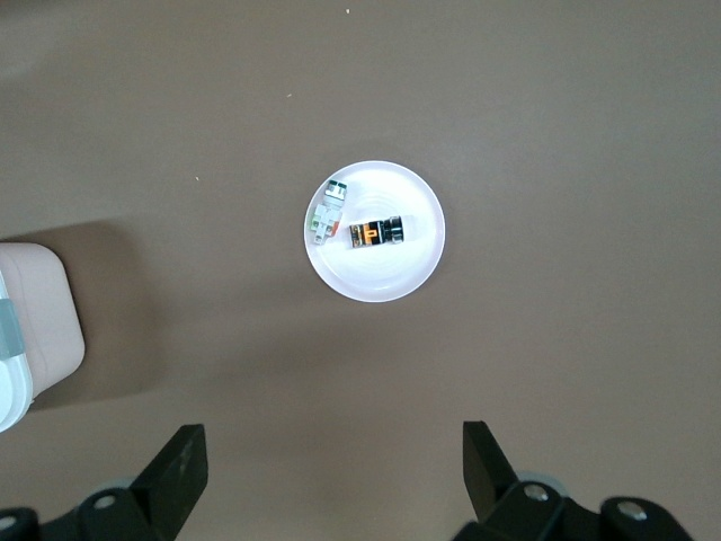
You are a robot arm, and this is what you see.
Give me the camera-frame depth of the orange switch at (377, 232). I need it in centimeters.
55.4 centimeters from the camera.

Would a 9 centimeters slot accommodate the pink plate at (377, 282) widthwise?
no

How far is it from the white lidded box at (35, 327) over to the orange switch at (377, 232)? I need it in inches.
Straight line: 17.1 inches.

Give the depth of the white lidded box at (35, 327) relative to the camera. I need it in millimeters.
525 millimeters, roughly.

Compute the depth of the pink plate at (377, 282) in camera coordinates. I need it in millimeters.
Its depth is about 595 millimeters.

